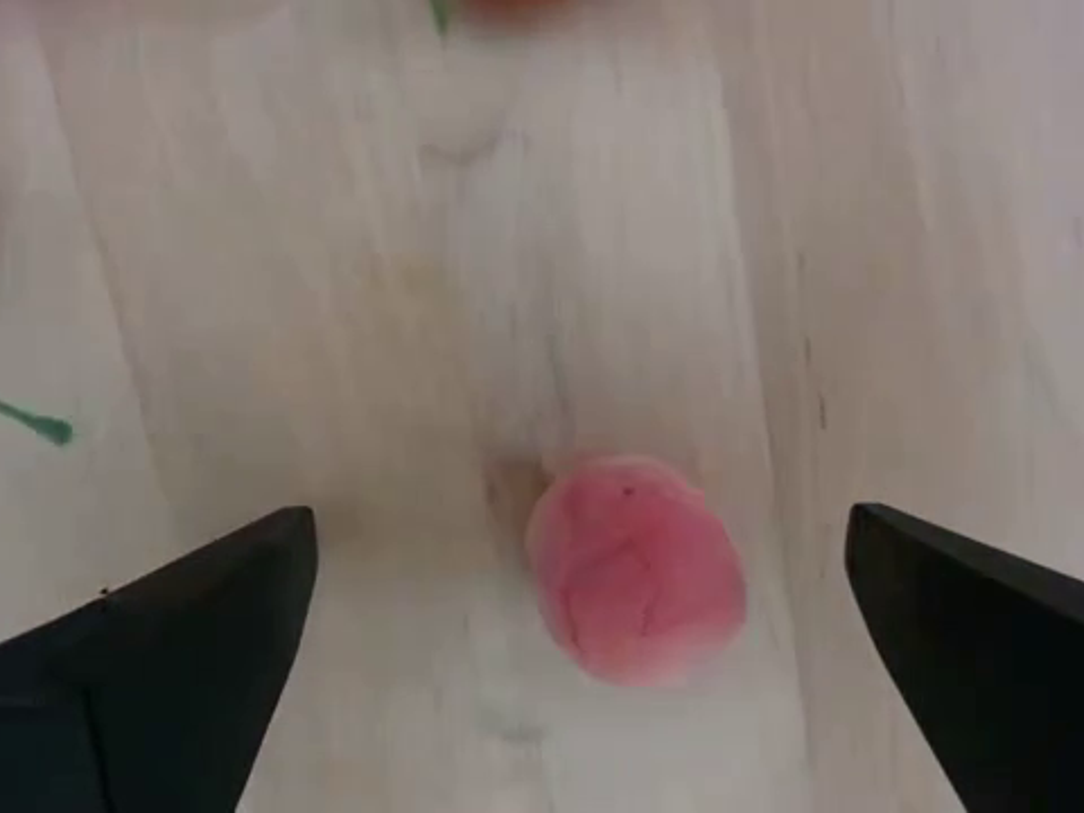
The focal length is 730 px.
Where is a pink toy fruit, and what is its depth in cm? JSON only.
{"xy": [628, 543], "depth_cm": 10.0}
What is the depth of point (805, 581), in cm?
12.6
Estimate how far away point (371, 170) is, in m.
0.107
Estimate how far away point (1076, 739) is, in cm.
6.7
